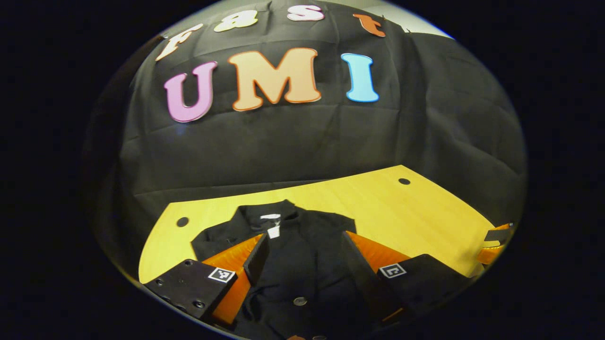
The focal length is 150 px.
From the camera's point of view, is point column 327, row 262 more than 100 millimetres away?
Yes.
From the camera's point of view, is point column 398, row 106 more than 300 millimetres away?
Yes.
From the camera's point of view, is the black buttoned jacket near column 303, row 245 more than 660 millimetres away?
No.
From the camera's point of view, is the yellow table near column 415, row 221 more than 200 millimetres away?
Yes.
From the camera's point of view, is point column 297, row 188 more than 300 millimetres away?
Yes.
